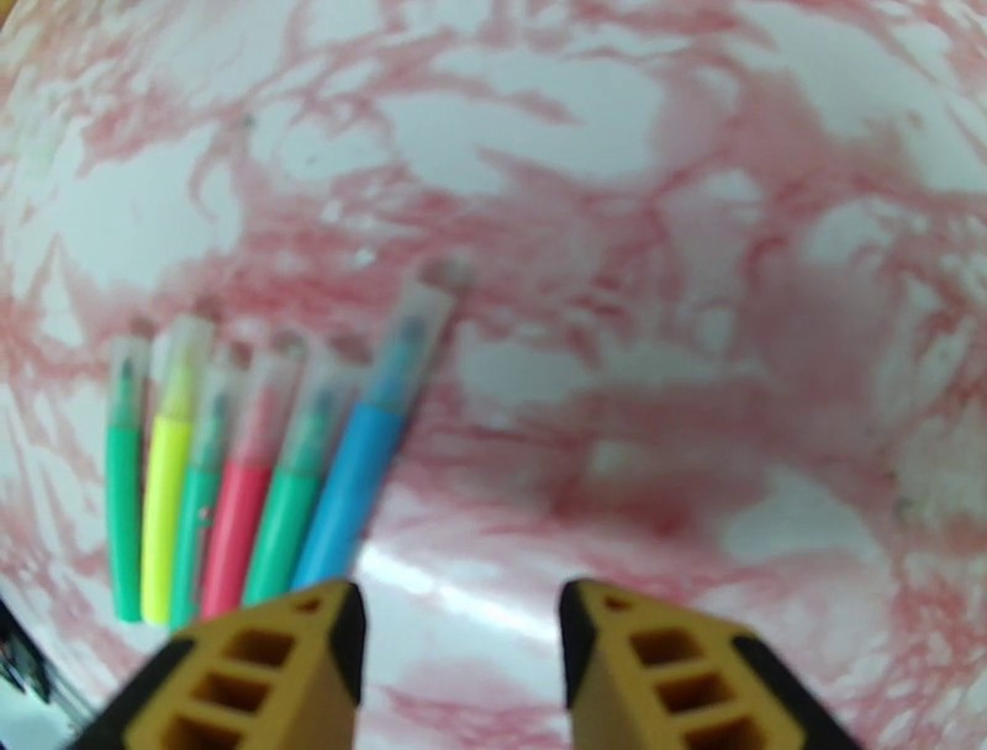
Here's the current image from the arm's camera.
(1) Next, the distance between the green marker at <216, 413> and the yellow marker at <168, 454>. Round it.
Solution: 3 cm
